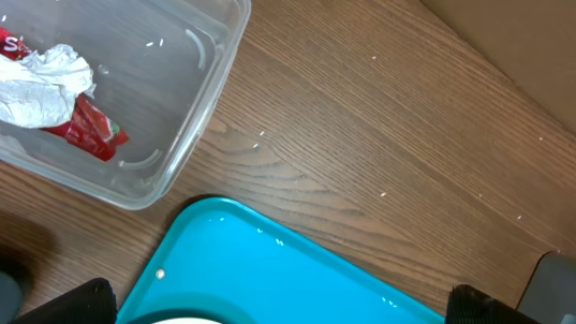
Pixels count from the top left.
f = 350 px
Would cropping away the left half of this picture keep the red wrapper at (89, 131) in view?
no
To drop the red wrapper at (89, 131) out of the shot soonest, which way should the camera pan, left or right?
right
